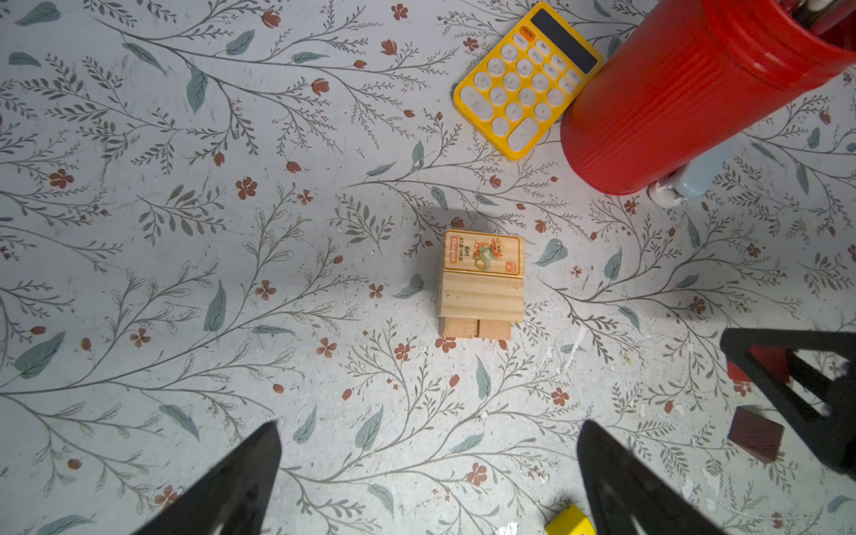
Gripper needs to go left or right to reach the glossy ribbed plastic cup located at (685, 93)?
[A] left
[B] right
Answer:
B
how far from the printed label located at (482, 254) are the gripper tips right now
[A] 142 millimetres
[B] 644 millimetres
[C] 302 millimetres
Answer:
A
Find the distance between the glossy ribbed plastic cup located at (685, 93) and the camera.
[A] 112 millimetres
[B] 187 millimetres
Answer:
B
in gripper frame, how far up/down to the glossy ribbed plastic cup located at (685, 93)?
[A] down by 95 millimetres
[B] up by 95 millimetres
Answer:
B
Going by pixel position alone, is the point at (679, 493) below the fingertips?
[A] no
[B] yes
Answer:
B
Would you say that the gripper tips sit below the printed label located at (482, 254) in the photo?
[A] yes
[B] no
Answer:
A
